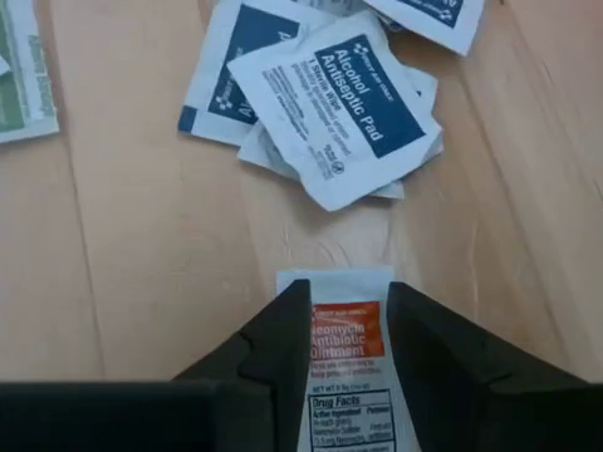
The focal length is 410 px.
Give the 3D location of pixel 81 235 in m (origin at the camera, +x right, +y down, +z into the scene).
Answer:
(-0.058, 0.002, 0.110)

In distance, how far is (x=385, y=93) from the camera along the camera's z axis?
12.1 cm

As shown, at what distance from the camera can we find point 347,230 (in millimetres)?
116

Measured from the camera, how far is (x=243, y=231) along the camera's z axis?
0.11 m

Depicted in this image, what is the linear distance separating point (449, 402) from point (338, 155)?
0.07 meters

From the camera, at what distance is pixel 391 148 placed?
0.381 ft

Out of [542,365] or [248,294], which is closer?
[542,365]

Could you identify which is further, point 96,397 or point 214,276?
point 214,276

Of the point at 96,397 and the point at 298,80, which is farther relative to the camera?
the point at 298,80

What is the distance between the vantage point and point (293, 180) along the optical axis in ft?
0.39

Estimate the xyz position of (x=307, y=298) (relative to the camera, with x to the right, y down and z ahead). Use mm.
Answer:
(1, 17, 96)

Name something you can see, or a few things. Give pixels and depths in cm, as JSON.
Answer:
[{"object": "ointment packet", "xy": [336, 345], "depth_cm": 10.9}]

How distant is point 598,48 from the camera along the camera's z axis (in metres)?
0.14

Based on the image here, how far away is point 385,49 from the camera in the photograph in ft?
0.40

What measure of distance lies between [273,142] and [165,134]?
0.104 feet

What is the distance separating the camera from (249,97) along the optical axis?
0.368ft

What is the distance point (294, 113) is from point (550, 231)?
84 mm

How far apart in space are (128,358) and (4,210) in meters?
0.05
